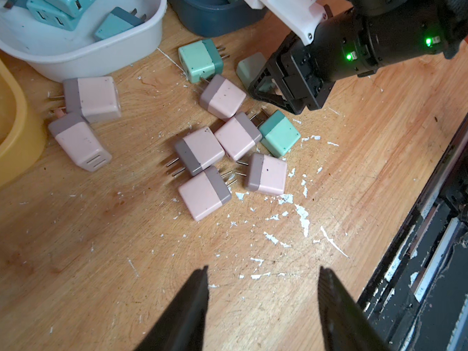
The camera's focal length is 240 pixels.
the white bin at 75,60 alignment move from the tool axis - 0.175 m left, 0.055 m up
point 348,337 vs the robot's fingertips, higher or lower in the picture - lower
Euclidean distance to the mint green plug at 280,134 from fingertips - 0.212 m
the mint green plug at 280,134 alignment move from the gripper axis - 0.027 m right, 0.033 m down
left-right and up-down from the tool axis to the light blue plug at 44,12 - 0.238 m left, 0.095 m up
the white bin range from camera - 0.223 m
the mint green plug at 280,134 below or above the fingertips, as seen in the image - above
